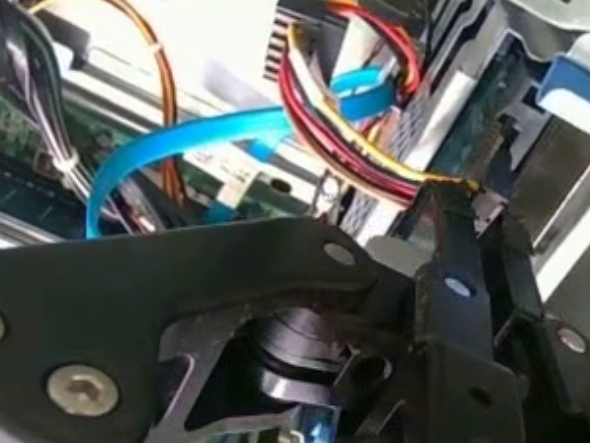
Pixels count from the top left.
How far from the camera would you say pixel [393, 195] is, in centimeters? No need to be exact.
16 centimeters.
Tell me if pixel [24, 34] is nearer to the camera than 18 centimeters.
Nope.
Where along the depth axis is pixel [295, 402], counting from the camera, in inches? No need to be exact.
4 inches.
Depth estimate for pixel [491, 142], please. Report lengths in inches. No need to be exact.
6 inches.
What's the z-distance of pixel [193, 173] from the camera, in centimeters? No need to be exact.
31 centimeters.
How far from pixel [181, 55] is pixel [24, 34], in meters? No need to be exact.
0.09 meters.
